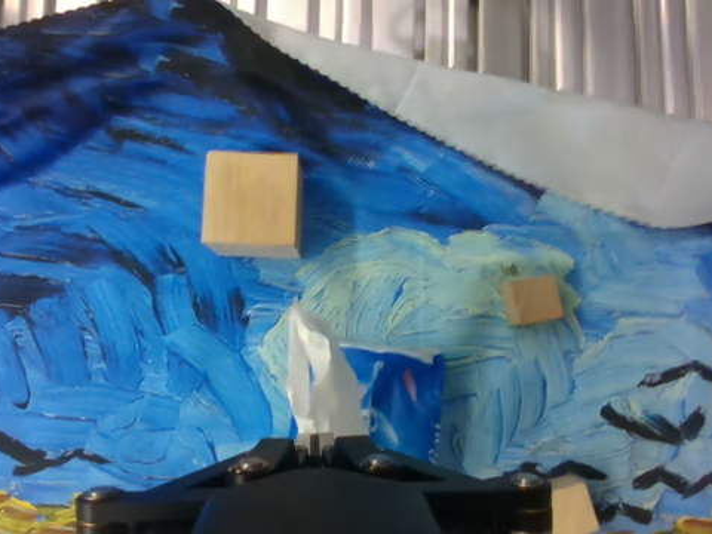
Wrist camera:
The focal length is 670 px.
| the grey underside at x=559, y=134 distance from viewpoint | 47.6 centimetres |
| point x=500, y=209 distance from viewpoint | 47.6 centimetres |
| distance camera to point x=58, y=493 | 43.9 centimetres |
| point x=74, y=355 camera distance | 45.1 centimetres |
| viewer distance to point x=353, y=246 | 46.8 centimetres |
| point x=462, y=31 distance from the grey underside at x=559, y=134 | 10.4 centimetres |
